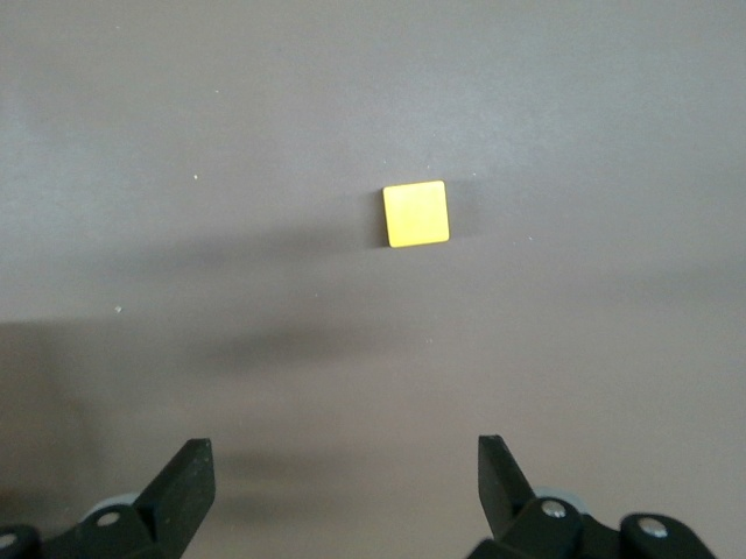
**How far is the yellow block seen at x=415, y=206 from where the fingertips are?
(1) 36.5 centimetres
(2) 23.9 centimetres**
(2)

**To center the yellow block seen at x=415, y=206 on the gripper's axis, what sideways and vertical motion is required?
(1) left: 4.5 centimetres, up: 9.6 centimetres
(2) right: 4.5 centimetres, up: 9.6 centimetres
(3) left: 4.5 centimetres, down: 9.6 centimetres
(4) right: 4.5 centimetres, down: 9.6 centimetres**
(2)

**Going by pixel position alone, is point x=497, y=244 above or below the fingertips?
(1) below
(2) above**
(2)

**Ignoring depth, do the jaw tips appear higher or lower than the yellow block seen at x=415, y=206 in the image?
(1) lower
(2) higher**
(1)

